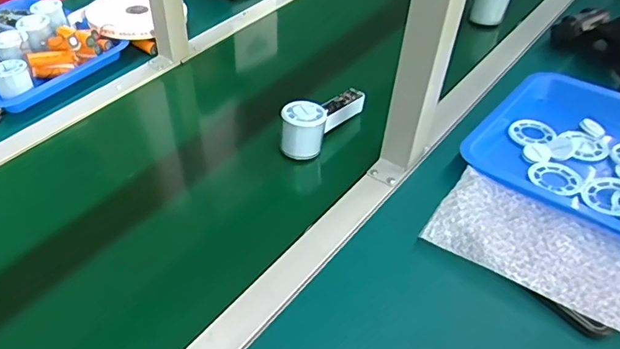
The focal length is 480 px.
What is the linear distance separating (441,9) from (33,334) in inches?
26.74

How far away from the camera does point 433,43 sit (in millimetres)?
519

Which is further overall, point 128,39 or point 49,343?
point 128,39

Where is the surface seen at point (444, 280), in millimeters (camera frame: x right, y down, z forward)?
(143, 116, 545)

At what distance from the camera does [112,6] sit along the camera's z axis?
0.86m

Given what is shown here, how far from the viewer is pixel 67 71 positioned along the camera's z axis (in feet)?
2.47

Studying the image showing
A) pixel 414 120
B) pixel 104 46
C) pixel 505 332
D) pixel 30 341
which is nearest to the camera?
pixel 505 332

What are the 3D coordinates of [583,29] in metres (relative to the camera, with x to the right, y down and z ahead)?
(0.441, -0.235, 0.894)

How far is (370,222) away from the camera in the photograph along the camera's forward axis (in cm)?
57.4

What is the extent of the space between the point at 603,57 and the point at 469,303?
20.62 inches

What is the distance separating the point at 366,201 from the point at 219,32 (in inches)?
20.23

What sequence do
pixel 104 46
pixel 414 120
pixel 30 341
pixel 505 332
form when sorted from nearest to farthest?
1. pixel 505 332
2. pixel 414 120
3. pixel 30 341
4. pixel 104 46

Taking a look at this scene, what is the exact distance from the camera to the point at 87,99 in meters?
0.74

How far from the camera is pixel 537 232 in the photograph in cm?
55.5

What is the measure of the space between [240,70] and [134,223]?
480mm

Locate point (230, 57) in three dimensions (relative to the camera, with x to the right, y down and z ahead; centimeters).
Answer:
(-18.1, -26.0, 109.0)

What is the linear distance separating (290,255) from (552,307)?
0.849ft

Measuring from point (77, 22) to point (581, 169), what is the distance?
0.83 metres

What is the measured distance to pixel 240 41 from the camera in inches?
42.12

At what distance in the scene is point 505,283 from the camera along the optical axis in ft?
1.68

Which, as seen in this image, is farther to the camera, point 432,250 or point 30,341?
point 30,341

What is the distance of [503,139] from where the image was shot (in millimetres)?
693

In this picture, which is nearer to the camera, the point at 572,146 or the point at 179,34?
the point at 572,146
